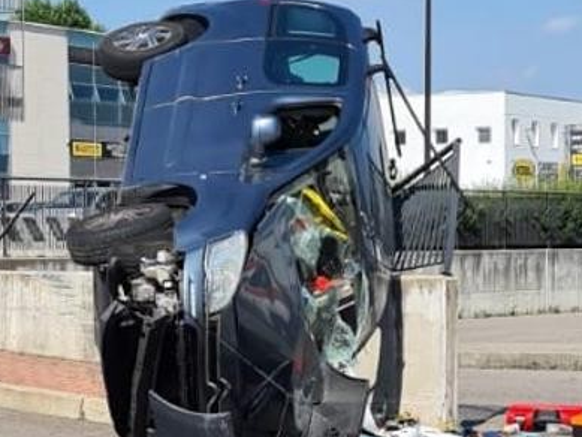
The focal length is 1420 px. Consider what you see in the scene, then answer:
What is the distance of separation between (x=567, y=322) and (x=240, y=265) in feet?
55.8

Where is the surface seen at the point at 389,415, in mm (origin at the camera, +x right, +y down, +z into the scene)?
(683, 1360, 9794)

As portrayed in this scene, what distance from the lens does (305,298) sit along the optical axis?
26.1 ft

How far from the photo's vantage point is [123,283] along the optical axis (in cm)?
793

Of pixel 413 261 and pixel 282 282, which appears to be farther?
pixel 413 261

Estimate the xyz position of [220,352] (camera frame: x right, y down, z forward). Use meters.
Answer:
(-0.37, 0.70, 7.41)

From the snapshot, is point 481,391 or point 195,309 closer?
point 195,309

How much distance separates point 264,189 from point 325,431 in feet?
4.70

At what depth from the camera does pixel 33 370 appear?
11963mm

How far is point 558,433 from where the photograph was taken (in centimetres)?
1015

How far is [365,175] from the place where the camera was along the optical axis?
8.86m

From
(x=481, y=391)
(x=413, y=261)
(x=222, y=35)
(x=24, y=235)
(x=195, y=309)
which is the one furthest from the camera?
(x=24, y=235)

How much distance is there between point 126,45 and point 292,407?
3031mm

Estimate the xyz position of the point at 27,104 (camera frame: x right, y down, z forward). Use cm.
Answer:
(-1170, -509, 6299)

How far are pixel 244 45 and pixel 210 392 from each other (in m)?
2.41

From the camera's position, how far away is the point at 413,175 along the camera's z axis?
35.0 feet

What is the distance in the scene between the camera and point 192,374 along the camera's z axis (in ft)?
24.5

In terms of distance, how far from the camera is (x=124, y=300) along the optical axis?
25.6ft

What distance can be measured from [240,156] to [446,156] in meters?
2.86

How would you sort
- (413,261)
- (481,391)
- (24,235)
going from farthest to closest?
(24,235) > (481,391) > (413,261)

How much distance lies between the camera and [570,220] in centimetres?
2673

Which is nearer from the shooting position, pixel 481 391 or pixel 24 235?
pixel 481 391

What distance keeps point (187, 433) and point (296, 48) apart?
268cm
